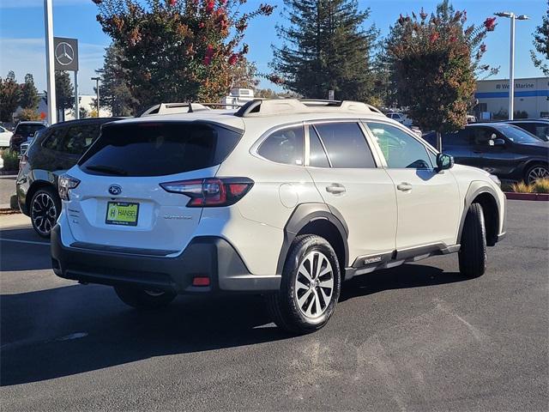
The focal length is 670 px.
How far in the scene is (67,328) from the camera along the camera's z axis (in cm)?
578

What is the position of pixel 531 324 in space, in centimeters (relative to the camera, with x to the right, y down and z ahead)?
(216, 99, 562)

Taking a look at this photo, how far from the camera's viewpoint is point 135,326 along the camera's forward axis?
5816 millimetres

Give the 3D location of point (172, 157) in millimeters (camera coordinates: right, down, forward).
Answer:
(-762, -363, 5008)

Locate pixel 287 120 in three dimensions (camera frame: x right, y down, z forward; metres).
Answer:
(0.11, -0.71, 5.57)

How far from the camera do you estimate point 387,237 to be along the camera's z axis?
6.08m

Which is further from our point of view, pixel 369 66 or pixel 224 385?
pixel 369 66

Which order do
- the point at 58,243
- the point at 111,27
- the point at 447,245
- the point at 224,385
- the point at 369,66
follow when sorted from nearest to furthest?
the point at 224,385 → the point at 58,243 → the point at 447,245 → the point at 111,27 → the point at 369,66

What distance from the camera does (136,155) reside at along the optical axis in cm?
520

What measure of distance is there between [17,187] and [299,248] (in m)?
6.76

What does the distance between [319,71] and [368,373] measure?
138 ft

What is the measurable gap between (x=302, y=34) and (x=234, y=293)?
42227 millimetres

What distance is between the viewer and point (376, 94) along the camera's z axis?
4975cm

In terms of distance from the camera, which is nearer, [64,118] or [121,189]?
[121,189]

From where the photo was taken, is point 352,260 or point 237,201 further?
point 352,260

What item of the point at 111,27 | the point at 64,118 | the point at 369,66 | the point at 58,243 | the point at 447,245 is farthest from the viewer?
the point at 64,118

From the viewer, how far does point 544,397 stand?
4176 mm

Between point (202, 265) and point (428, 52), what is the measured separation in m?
14.3

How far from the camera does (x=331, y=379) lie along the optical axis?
4461 mm

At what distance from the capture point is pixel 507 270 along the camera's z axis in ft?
24.9

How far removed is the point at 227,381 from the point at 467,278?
3743 mm

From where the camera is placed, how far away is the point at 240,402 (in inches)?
163

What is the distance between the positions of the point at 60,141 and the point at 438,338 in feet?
22.8
